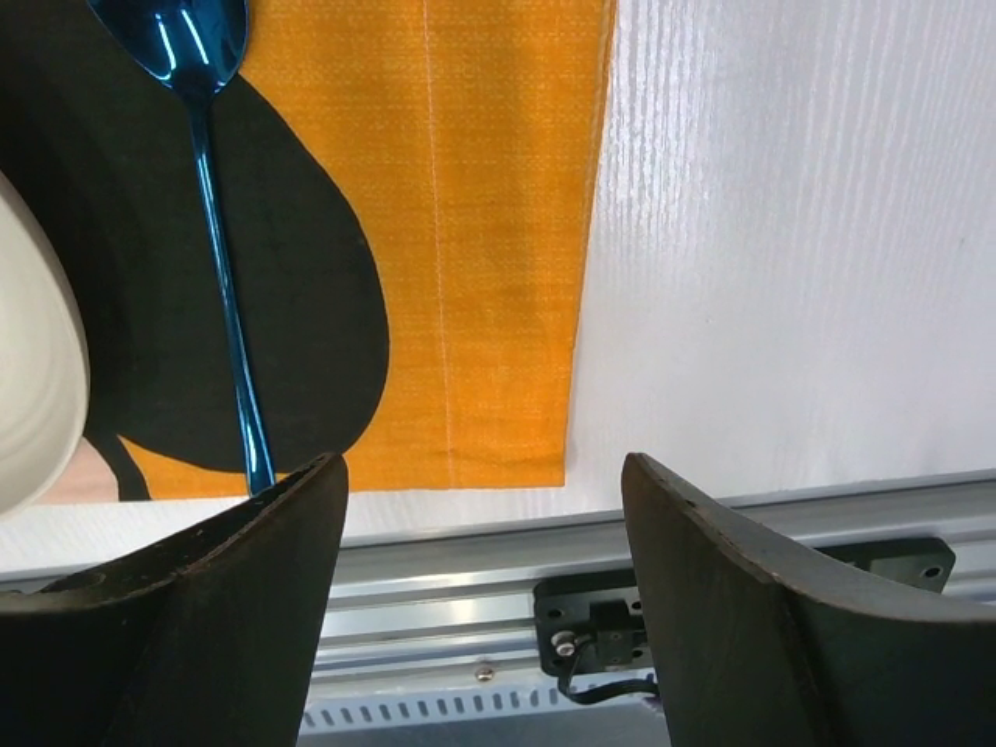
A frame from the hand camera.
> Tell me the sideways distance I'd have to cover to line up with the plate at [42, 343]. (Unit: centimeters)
14.5 centimeters to the left to line up with the plate at [42, 343].
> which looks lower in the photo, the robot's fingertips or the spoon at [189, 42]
The robot's fingertips are lower in the photo.
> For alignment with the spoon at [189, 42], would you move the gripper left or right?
Should be left.
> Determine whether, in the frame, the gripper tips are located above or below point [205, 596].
The gripper tips appear above point [205, 596] in the frame.
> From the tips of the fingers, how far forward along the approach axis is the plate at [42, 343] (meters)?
That'd be 0.056 meters.
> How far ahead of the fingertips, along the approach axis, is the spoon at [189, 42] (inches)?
Roughly 3.4 inches.
